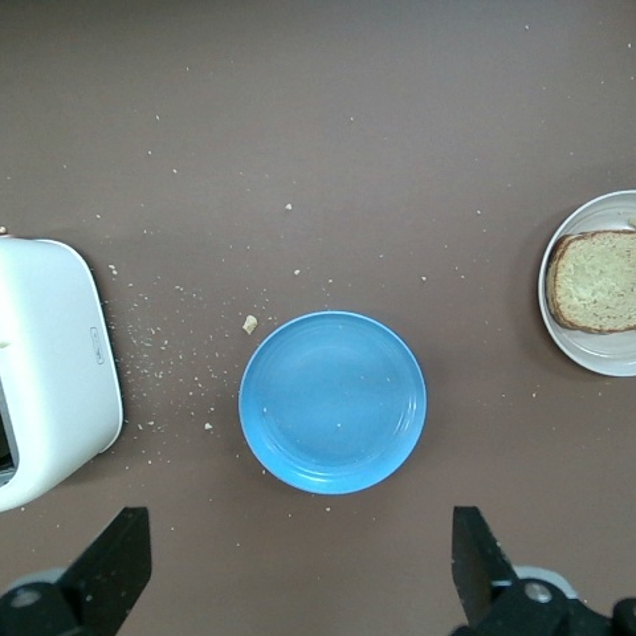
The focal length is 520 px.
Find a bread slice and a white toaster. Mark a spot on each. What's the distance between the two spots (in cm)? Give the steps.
Bread slice: pixel (610, 277), depth ~ 54.1 cm
White toaster: pixel (5, 310), depth ~ 38.6 cm
Gap across the image ~ 54.2 cm
Depth gap = 54.1 - 38.6 = 15.5 cm
Distance = sqrt(gap across the image**2 + depth gap**2) = sqrt(54.2**2 + 15.5**2) = 56.4 cm
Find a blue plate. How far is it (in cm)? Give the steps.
Position in the image: (333, 390)
Edge pixels: (239, 402), (425, 402)
Size in pixels = 425 - 239 = 186 px
Actual size ~ 19.7 cm
Depth = focal length * actual size / size in pixels = 520 * 19.7 / 186 = 55.1 cm
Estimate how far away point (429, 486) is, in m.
0.579
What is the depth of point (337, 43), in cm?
53.0
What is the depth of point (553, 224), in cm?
55.6
